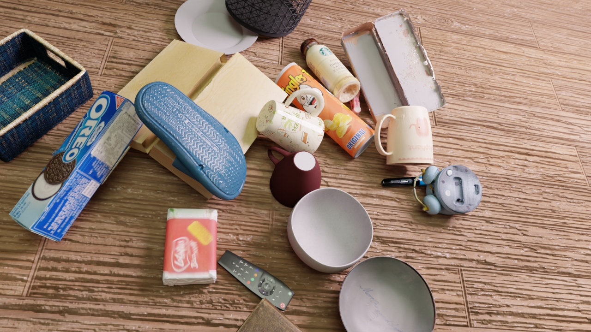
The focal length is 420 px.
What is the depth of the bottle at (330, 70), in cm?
85.7
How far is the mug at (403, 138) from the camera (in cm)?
77.2
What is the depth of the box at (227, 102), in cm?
74.6
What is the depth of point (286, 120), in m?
0.686
